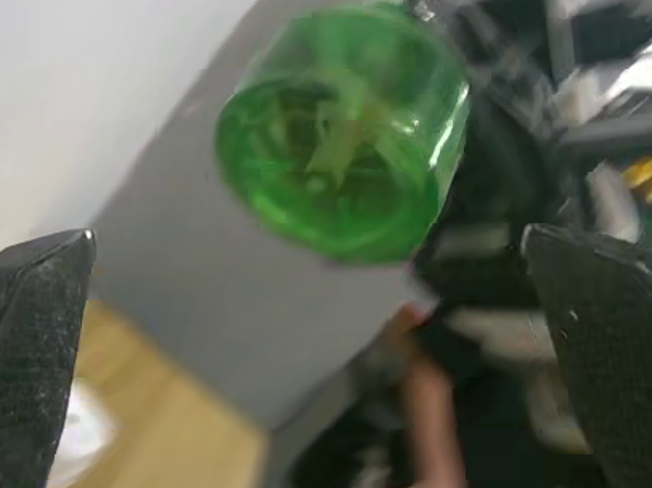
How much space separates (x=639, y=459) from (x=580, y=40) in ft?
0.53

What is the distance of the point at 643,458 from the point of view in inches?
3.13

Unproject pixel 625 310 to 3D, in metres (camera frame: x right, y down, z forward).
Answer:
(0.037, 0.008, 0.083)

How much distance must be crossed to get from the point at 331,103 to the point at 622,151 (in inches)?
4.23

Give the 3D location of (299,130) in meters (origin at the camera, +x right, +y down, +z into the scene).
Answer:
(-0.006, -0.024, 0.132)

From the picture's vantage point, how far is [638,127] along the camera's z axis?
191mm

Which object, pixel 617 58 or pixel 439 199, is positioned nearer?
pixel 439 199

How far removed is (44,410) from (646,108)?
0.19 metres

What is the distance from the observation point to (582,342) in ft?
0.31

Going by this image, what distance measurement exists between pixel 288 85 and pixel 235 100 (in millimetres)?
12

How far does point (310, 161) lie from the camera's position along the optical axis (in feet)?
0.44

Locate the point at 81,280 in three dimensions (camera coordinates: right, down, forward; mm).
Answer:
(-37, 5, 93)

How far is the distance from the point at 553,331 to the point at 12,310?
0.08m

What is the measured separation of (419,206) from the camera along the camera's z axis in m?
0.13

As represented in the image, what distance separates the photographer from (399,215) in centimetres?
13.3

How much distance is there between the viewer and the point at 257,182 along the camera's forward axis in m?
0.14

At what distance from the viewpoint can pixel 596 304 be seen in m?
0.09

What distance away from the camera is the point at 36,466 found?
0.07 m
